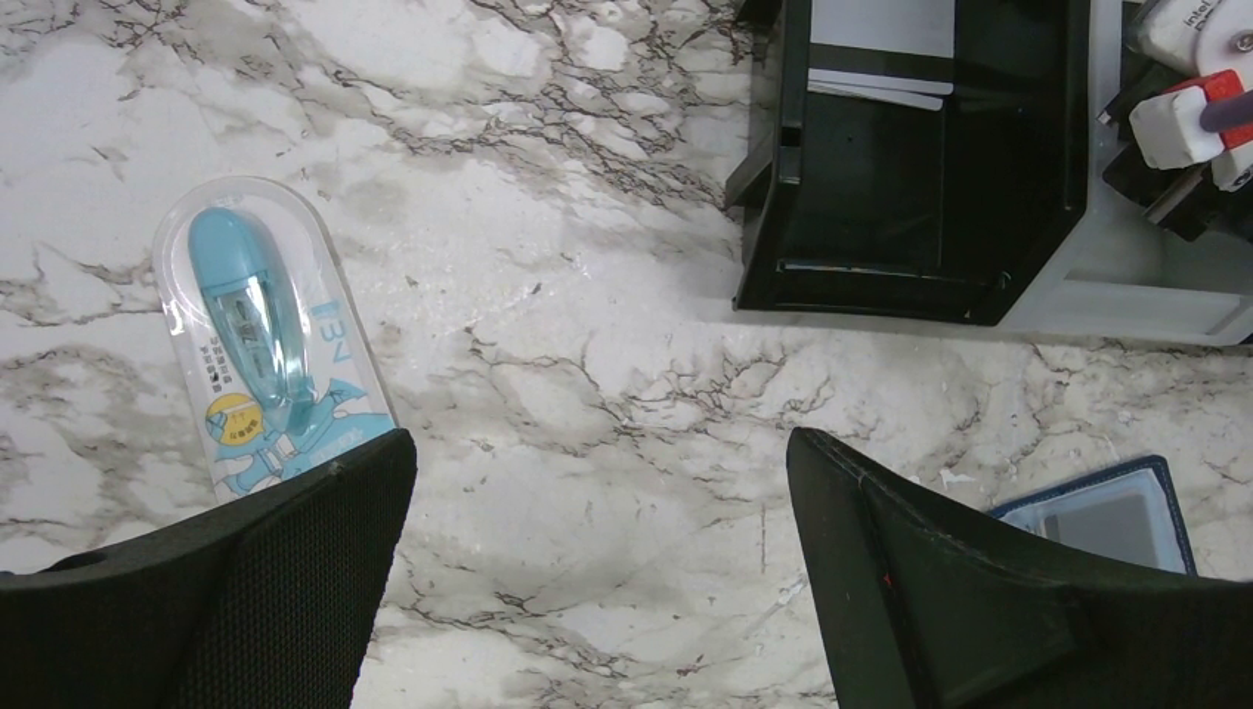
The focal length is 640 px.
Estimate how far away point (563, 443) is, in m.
0.291
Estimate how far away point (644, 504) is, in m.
0.295
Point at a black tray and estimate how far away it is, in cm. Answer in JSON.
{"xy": [916, 164], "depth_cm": 31.0}
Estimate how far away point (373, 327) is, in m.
0.283
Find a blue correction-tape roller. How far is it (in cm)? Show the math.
Location: (268, 340)
Endpoints: (216, 209), (300, 431)
Size in pixels = √((300 - 216)² + (431 - 209)²) = 237 px
Actual size ≈ 9.7 cm
Distance = focal length · actual size / size in pixels = 640 · 9.7 / 237 = 26.2 cm
